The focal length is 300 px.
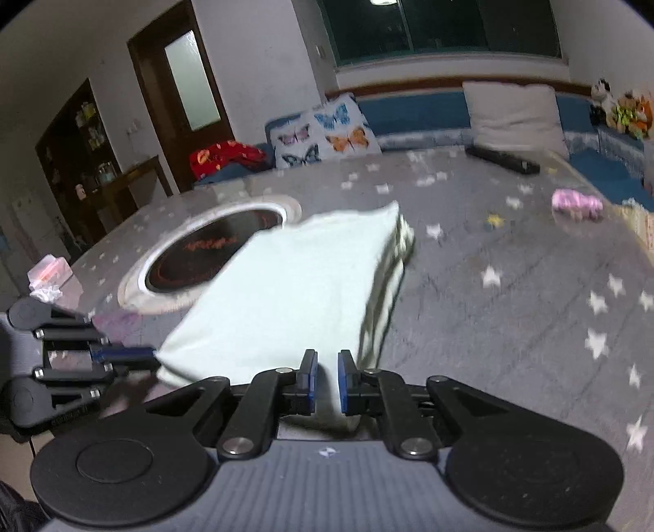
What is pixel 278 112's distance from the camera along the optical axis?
200.3 centimetres

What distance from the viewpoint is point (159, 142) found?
93.66 inches

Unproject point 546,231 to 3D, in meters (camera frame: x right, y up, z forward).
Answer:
(0.239, 0.057, 0.268)

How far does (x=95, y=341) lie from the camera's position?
200mm

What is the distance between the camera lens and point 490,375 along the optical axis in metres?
0.169

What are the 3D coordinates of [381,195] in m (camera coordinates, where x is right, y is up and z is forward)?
(0.077, 0.131, 0.432)

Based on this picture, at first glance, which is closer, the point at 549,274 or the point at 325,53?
the point at 549,274

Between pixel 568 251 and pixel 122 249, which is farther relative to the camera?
pixel 122 249

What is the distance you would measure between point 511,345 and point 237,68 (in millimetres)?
2478

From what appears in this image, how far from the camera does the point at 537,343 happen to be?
0.174 metres

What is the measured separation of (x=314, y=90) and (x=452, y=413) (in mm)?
2262

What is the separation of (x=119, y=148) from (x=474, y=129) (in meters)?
3.409

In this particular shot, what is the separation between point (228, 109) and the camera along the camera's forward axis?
2059 mm

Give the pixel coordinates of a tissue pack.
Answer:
[49,272]

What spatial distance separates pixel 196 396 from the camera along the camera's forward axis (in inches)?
3.06

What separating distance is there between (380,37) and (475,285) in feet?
9.015

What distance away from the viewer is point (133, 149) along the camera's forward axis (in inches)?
98.42

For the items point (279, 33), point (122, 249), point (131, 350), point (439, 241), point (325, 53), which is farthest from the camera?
point (325, 53)
